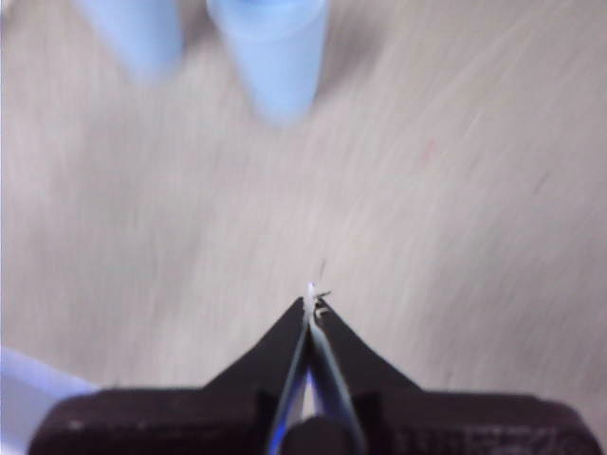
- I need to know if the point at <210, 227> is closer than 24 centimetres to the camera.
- No.
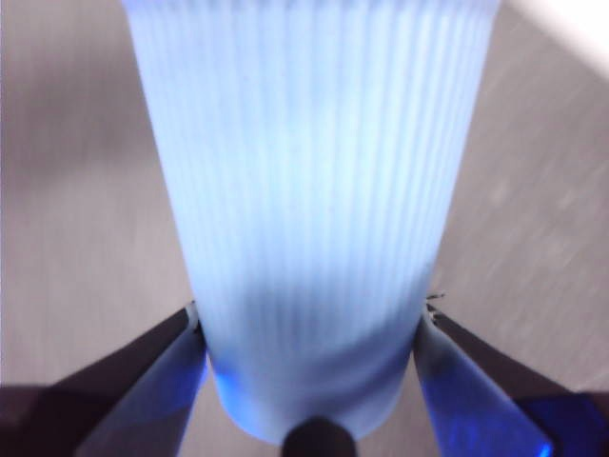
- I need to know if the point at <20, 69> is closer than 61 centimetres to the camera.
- Yes.
